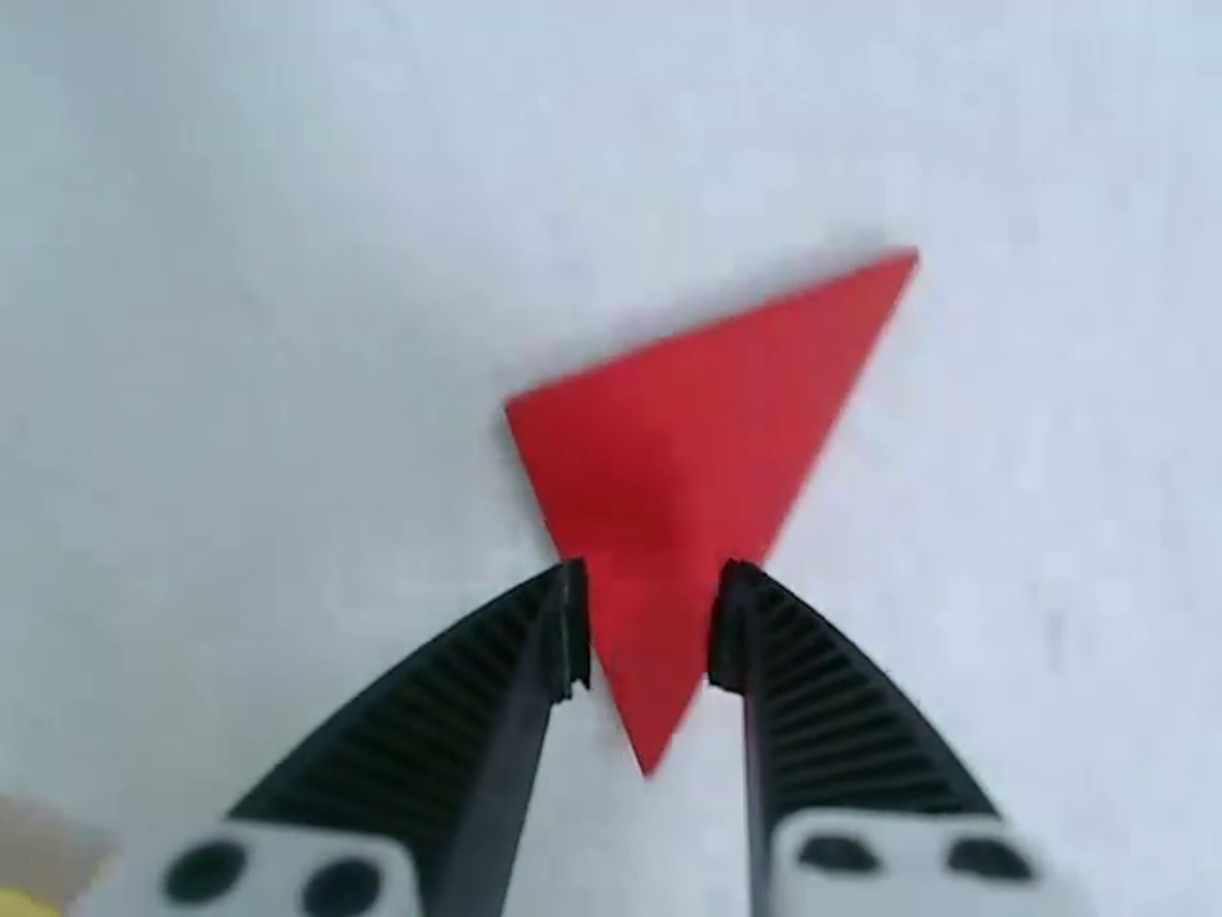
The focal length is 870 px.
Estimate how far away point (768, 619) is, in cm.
11.3
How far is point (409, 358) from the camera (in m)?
0.15
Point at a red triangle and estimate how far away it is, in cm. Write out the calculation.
Position in the image: (669, 457)
Edge pixels: (540, 388), (786, 515)
Size in pixels = √((786 - 540)² + (515 - 388)²) = 277 px
Real size ≈ 4.6 cm
Distance = focal length · real size / size in pixels = 870 · 4.6 / 277 = 14.4 cm
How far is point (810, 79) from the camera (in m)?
0.13
